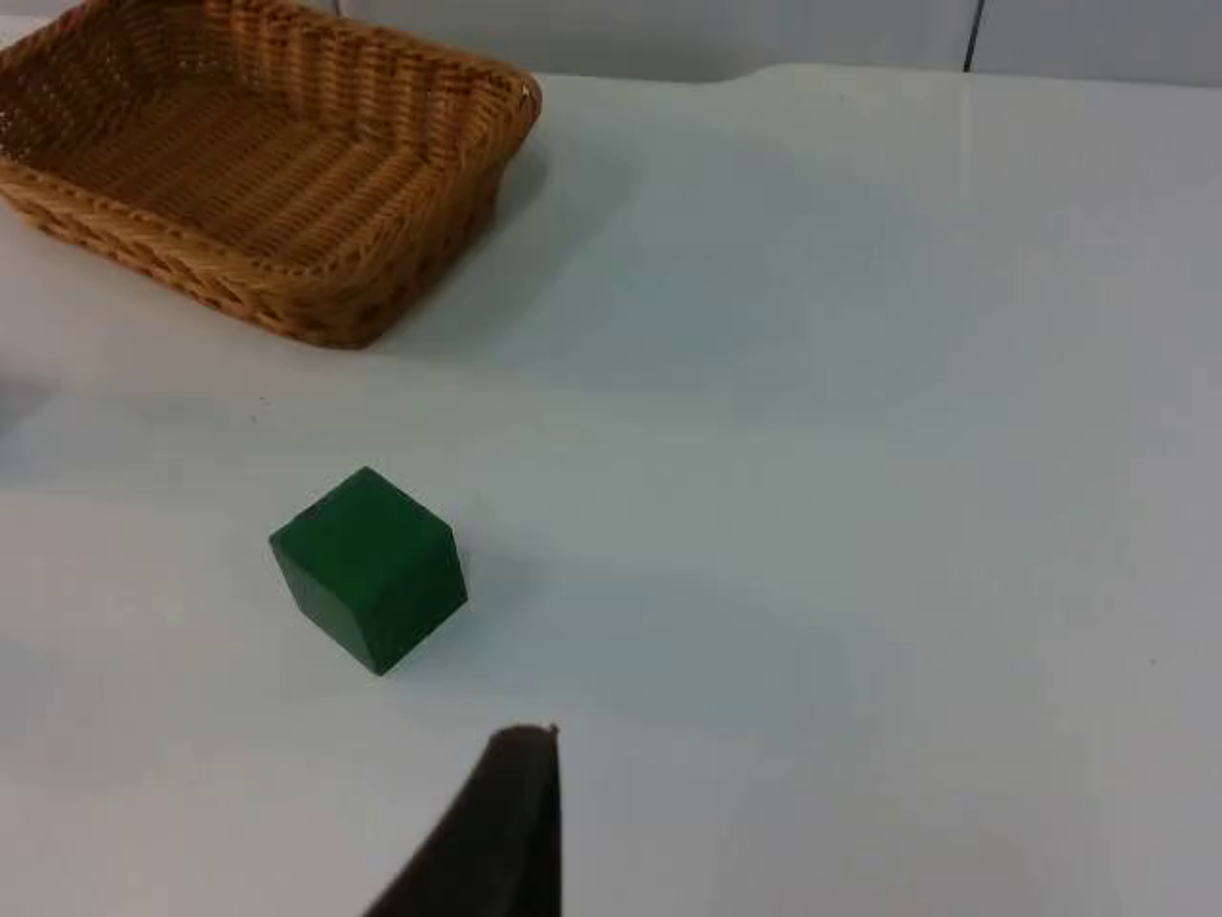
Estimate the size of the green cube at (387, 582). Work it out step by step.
Real size ≈ 6.7 cm
Edges: (316, 502), (431, 631)
Size in the image = √((431 - 316)² + (631 - 502)²) = 173 px
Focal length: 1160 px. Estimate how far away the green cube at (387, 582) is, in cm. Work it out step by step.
Distance = focal length × real size / size in the image = 1160 × 6.7 / 173 = 44.9 cm
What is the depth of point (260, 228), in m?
0.621
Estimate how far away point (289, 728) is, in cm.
44.2
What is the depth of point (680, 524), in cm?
49.8
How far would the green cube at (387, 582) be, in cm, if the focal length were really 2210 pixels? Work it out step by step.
Distance = focal length × real size / size in the image = 2210 × 6.7 / 173 = 85.6 cm
